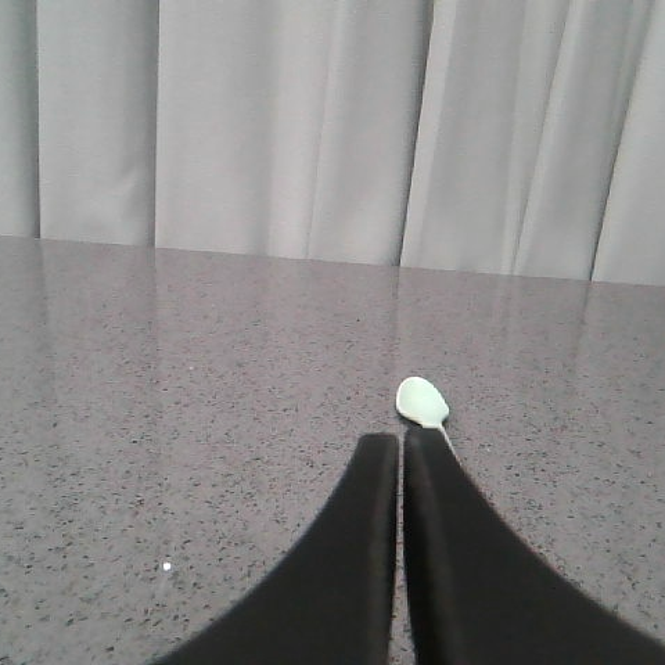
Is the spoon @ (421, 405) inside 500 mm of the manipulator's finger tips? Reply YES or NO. YES.
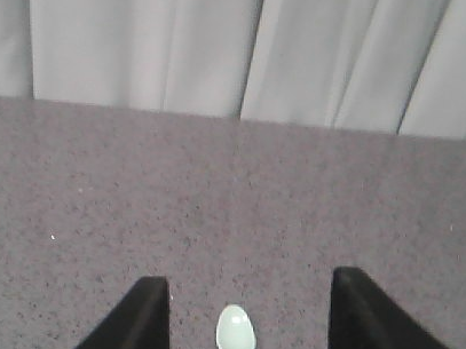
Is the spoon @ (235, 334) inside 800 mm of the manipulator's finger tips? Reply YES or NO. YES.
